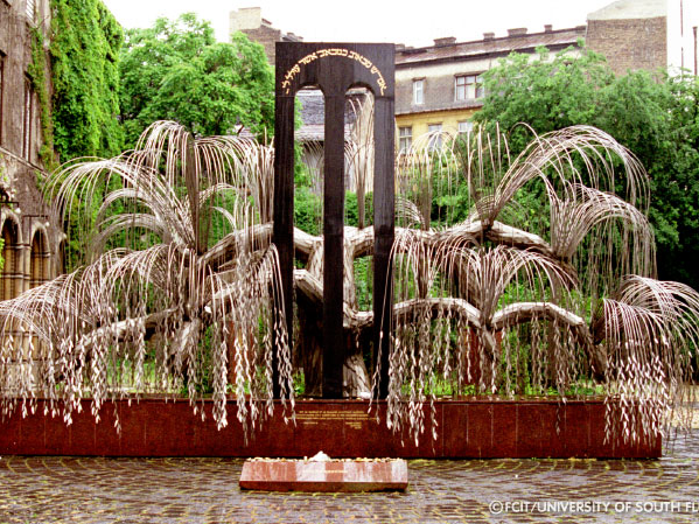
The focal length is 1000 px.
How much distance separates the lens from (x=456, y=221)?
29.5 meters

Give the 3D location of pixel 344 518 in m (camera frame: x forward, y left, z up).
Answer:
(7.62, 0.04, -1.95)

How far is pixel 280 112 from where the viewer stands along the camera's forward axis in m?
11.6

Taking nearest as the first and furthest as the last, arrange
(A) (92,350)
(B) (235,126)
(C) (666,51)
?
1. (A) (92,350)
2. (B) (235,126)
3. (C) (666,51)

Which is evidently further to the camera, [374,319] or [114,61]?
[114,61]

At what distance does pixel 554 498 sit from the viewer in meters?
8.54

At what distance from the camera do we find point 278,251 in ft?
37.2

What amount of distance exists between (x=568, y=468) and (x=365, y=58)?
511 centimetres

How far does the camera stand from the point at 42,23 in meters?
26.1

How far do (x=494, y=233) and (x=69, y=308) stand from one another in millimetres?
5195

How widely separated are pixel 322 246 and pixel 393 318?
5.31ft

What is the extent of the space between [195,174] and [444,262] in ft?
9.87

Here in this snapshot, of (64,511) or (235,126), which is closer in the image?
(64,511)

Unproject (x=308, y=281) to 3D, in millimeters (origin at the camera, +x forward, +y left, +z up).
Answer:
(12208, 497, -242)

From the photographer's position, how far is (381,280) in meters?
11.4

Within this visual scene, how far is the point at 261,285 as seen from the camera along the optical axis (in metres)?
11.0

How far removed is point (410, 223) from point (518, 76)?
2094 cm

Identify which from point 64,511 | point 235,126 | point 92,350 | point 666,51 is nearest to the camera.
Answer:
point 64,511

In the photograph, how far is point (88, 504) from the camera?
816cm

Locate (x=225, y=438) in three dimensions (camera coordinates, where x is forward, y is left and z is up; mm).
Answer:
(10998, 1358, -1934)

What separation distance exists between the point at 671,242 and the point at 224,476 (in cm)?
2084

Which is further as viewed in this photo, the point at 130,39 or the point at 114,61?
the point at 130,39

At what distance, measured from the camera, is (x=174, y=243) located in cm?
1134
